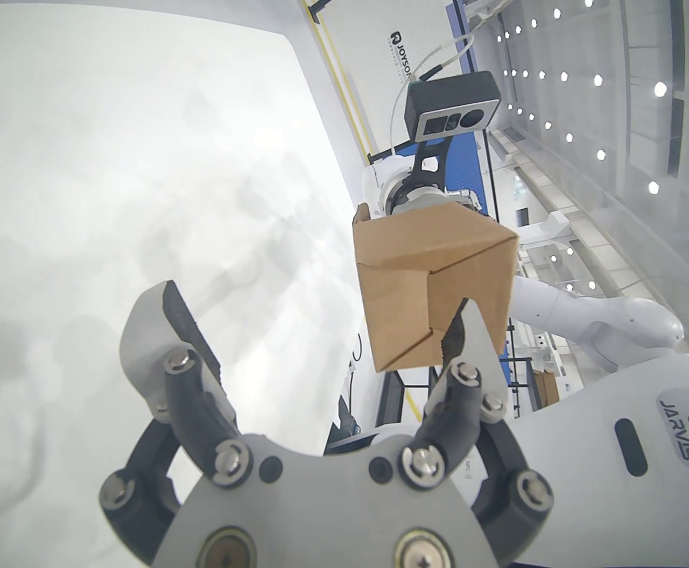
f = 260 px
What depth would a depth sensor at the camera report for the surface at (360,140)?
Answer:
8.8 feet.
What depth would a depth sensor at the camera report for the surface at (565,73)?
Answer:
13.1 feet.
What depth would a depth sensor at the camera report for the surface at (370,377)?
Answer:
6.4 feet.
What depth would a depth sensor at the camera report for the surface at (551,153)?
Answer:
16.6 feet.
